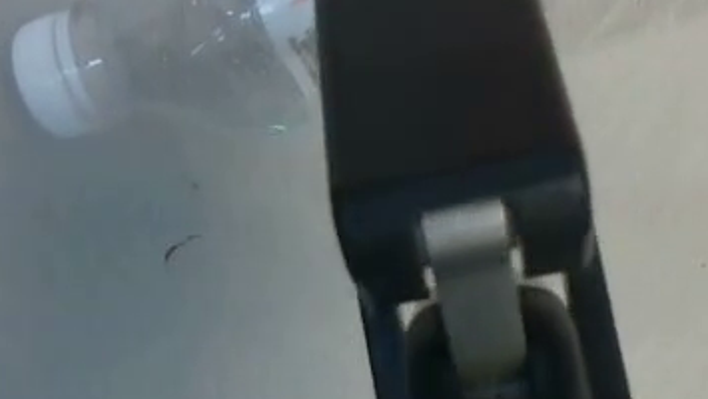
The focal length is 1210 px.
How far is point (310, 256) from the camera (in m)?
0.400
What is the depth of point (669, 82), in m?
0.358
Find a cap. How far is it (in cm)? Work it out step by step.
Location: (72, 98)
Edges: (32, 20), (93, 132)
Apparent span = sqrt((93 - 32)^2 + (132 - 20)^2) = 128 px
True span: about 3.2 cm
Distance = focal length * true span / apparent span = 1210 * 3.2 / 128 = 30.2 cm
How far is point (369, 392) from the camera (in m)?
0.442
